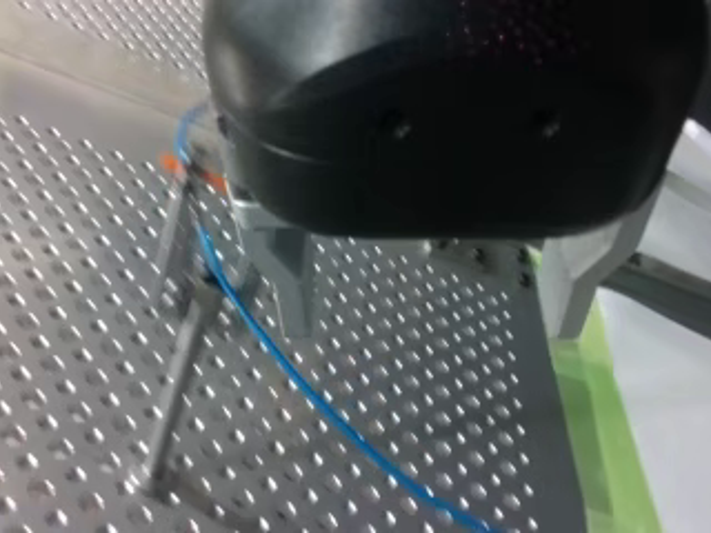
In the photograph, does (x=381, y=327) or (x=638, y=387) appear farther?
(x=638, y=387)

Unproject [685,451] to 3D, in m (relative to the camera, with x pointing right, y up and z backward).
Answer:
(0.216, -0.122, -0.433)

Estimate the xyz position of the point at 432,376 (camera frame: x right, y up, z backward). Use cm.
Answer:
(4.6, -6.6, -40.2)

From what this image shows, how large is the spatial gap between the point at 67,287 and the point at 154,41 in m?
0.288

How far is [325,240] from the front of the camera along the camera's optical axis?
458mm

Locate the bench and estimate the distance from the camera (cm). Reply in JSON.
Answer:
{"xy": [14, 278], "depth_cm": 34.8}

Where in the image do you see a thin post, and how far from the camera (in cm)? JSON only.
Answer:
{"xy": [174, 400], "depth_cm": 25.9}

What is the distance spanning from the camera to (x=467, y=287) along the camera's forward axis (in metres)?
0.478

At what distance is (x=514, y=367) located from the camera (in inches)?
17.06

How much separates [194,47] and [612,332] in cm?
41.1

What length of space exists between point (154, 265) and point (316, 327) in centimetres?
9.8

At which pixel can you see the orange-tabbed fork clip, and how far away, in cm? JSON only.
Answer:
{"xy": [194, 172], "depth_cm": 19.6}

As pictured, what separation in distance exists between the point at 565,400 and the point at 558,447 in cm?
4.1

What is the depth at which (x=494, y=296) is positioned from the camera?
0.482 m

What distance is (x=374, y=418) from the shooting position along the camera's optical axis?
363mm

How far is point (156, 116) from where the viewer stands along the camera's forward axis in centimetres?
49.3

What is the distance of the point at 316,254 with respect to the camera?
445mm

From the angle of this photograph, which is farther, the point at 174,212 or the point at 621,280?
the point at 621,280

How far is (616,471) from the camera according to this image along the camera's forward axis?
1.308 feet
